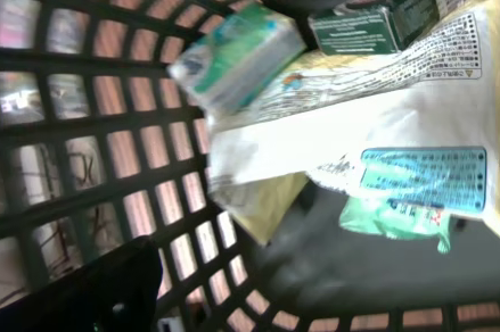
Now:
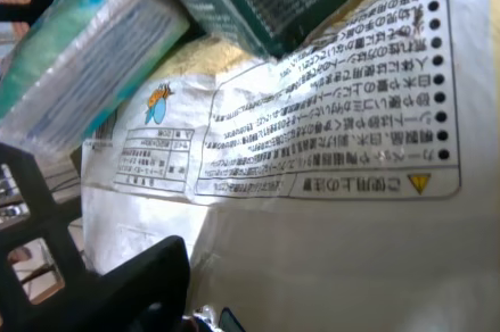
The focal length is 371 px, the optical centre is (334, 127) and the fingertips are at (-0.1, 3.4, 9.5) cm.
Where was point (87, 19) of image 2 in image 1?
[264, 36]
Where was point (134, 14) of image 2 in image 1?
[288, 36]
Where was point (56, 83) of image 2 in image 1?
[240, 70]
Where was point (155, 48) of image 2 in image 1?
[289, 56]
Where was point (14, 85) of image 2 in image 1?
[218, 69]
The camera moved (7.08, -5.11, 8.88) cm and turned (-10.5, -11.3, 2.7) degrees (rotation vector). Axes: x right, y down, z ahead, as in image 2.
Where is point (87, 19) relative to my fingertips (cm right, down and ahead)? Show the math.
Match in image 1: (264, 36)
Lens distortion: small
Without the rotation = (264, 36) rotated by (10.5, 11.3, -2.7) degrees = (330, -36)
Parallax in x = 330 - 87 = 243 px
Pixels from centre = 330 - 334 = -4 px
Depth = (focal length × move right - pixels from centre × move ahead) / parallax = (371 × 7.08 - (-4) × 8.88) / 243 = (2626.68 - (-35.52)) / 243 = 2662.2 / 243 = 11.0 cm
Right of the camera = (x - centre x) × depth / focal length = (87 - 334) × 11.0 / 371 = -7.3 cm
Down from the camera = (y - centre y) × depth / focal length = (19 - 127) × 11.0 / 371 = -3.2 cm
From the fingertips = (right, down, depth) - fingertips = (-7.3, -3.2, 11.0) - (-0.1, 3.4, 9.5) = (-7.2, -6.6, 1.5) cm
If I closed now, would that point be between the fingertips? no
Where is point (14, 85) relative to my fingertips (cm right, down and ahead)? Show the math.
Match in image 1: (218, 69)
Lens distortion: small
Without the rotation = (218, 69) rotated by (10.5, 11.3, -2.7) degrees = (287, 4)
Parallax in x = 287 - 14 = 273 px
Pixels from centre = 287 - 334 = -47 px
Depth = (focal length × move right - pixels from centre × move ahead) / parallax = (371 × 7.08 - (-47) × 8.88) / 273 = (2626.68 - (-417.36)) / 273 = 3044.04 / 273 = 11.2 cm
Right of the camera = (x - centre x) × depth / focal length = (14 - 334) × 11.2 / 371 = -9.7 cm
Down from the camera = (y - centre y) × depth / focal length = (85 - 127) × 11.2 / 371 = -1.3 cm
From the fingertips = (right, down, depth) - fingertips = (-9.7, -1.3, 11.2) - (-0.1, 3.4, 9.5) = (-9.6, -4.7, 1.7) cm
If I closed now, would that point be between the fingertips? no
